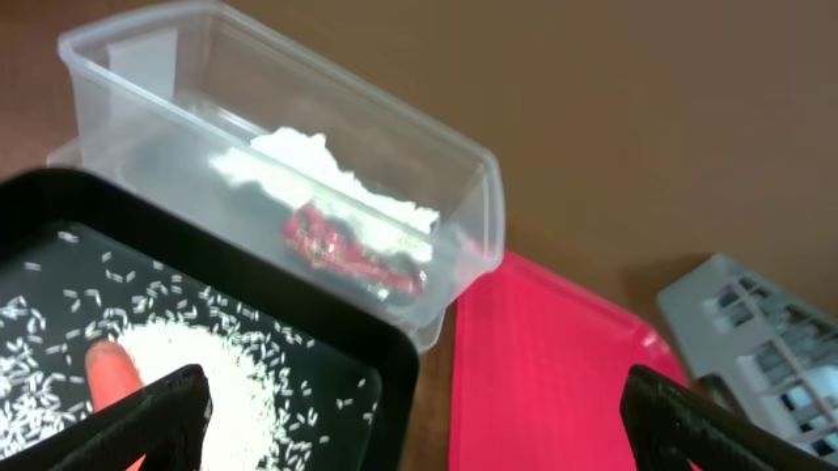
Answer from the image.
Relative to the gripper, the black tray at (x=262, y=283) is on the left.
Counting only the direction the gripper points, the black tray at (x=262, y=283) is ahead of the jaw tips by eighteen centimetres.
